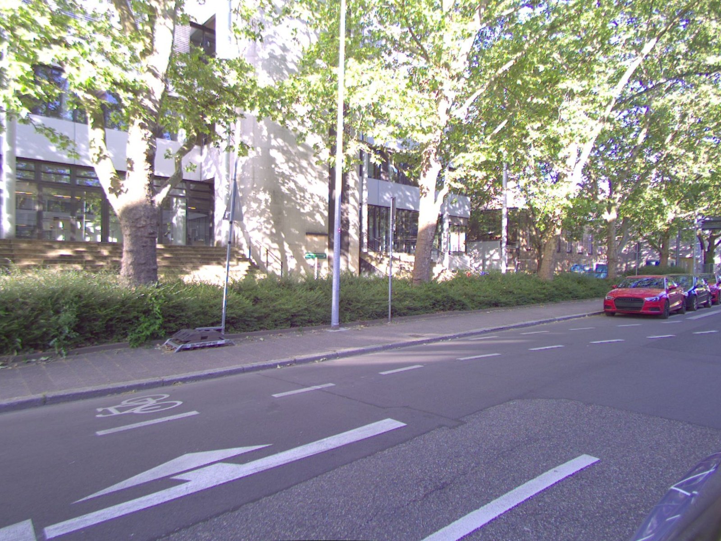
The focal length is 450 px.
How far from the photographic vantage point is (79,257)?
44.5 feet

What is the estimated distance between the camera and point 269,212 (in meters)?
18.9

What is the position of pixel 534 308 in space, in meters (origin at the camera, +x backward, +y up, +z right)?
(-16.62, -1.29, 6.22)

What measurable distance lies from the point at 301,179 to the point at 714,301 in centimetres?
1867

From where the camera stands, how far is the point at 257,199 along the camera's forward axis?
18.7 metres

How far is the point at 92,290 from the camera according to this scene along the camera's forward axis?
7.23 metres

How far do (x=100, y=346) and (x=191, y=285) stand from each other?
2.82 metres

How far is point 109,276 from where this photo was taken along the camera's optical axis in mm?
8457

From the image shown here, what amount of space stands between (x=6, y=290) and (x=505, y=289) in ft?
50.7

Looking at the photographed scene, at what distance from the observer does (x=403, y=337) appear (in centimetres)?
980

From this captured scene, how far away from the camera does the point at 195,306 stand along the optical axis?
27.4 feet

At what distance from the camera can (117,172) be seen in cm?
844

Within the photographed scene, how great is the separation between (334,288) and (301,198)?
10180 millimetres

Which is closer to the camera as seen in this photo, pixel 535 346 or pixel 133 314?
pixel 133 314

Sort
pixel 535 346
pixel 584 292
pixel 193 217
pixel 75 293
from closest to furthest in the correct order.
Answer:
1. pixel 75 293
2. pixel 535 346
3. pixel 584 292
4. pixel 193 217

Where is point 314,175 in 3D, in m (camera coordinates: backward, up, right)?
(-20.38, 4.21, -2.12)

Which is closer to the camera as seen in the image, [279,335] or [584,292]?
[279,335]

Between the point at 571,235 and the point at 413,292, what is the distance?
44261mm

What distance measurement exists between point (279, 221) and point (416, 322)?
9.38 m

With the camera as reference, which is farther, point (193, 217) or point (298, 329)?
point (193, 217)

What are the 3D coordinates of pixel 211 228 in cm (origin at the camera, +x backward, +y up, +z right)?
(-2224, 203, -758)

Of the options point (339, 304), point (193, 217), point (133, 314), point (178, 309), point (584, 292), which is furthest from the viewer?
point (193, 217)

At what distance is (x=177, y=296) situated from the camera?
8.31m
